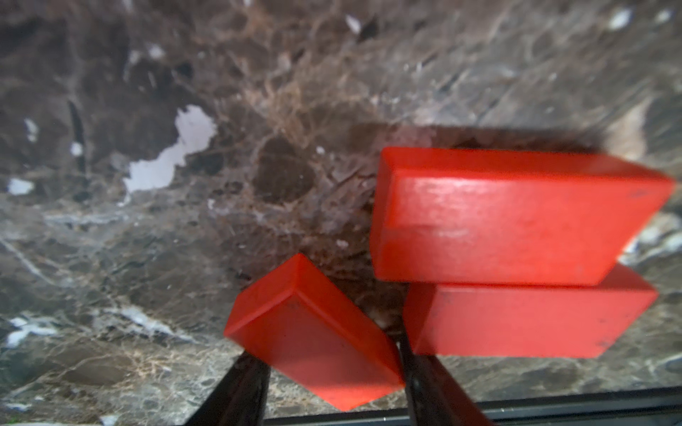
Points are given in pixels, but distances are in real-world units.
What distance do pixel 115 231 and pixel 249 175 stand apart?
46mm

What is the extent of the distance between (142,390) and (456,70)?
0.174m

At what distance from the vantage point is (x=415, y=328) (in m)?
0.074

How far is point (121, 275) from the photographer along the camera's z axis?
7.9 centimetres

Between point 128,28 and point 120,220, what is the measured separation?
0.047 m

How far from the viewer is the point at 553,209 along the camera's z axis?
0.165 feet

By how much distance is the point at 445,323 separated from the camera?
0.067 m

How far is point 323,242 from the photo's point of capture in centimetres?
7.3

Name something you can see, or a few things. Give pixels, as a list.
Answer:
- red block (314, 331)

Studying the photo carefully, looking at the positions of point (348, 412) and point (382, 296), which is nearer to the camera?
point (382, 296)

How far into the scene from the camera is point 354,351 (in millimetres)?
72

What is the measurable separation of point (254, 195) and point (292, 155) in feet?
0.051

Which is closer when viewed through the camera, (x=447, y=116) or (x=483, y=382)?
(x=447, y=116)

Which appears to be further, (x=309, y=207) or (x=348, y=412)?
(x=348, y=412)

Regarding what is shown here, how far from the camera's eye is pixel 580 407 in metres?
0.122

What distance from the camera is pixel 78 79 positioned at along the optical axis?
0.052 metres

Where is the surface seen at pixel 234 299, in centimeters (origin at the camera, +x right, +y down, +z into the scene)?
(-3.5, 3.1, 8.5)

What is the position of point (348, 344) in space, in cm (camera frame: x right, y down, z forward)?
(0.4, 3.8, 7.1)
